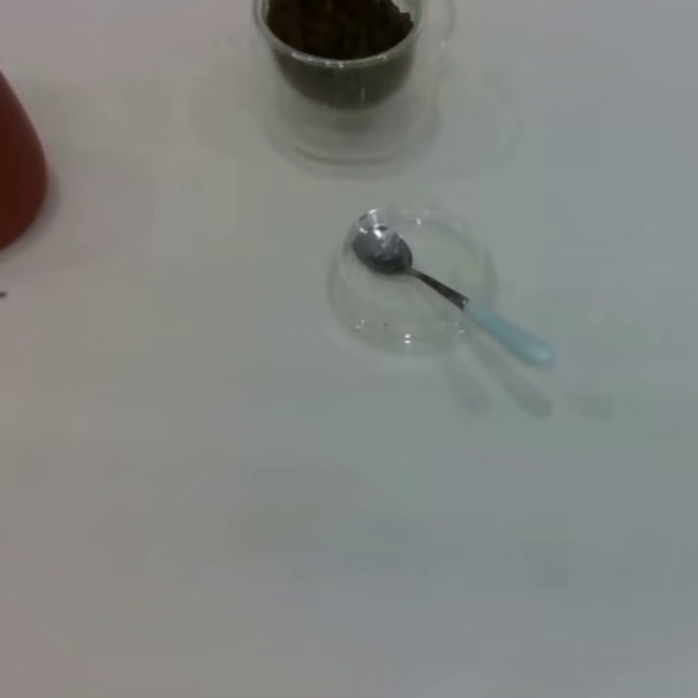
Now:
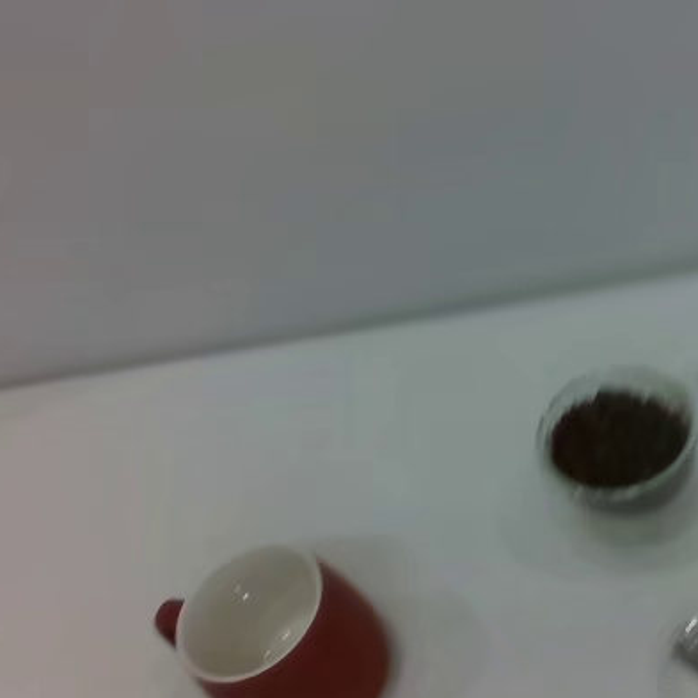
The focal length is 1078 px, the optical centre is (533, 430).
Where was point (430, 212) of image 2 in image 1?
out of view
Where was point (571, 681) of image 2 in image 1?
[241, 252]
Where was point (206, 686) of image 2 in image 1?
out of view
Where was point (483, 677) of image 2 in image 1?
[148, 234]
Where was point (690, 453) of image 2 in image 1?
[409, 47]
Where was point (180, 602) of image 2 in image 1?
out of view
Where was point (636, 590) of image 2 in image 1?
[325, 189]
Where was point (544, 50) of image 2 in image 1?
out of view
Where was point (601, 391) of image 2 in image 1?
out of view
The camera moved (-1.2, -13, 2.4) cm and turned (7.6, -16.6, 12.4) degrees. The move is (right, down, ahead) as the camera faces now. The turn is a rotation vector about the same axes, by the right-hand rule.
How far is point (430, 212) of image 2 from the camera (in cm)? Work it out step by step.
Match in image 1: out of view, so can't triangulate
Estimated depth ≈ 69.5 cm
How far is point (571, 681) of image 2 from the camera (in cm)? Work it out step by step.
Match in image 1: (241, 252)
Lens distortion: small
Without the rotation = (241, 252) rotated by (-7.6, 16.6, -12.4) degrees = (545, 431)
Disparity in y = 431 − 681 = -250 px
Pixels from centre = 431 − 430 = 1 px
Depth = (focal length × move down − pixels from centre × move ahead) ÷ disparity = (1078 × (-13) − 1 × 2.4) ÷ (-250) = (-14014 − 2.4) ÷ (-250) = -14016.4 ÷ (-250) = 56.1 cm
